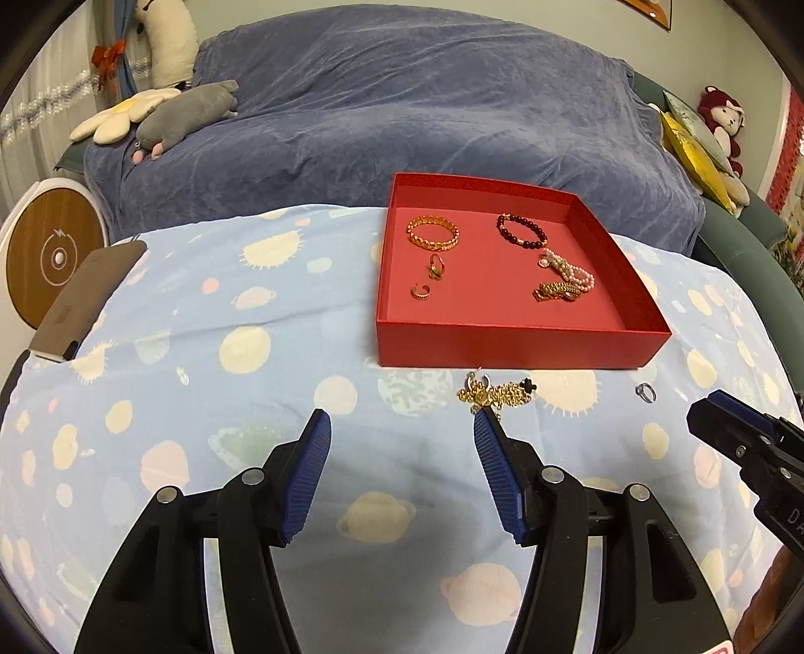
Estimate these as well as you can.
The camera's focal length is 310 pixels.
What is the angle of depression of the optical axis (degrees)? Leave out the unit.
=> 50
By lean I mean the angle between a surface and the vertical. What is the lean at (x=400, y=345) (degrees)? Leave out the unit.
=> 2
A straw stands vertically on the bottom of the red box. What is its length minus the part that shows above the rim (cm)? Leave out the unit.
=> 5
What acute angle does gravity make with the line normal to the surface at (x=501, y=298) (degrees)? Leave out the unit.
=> 2
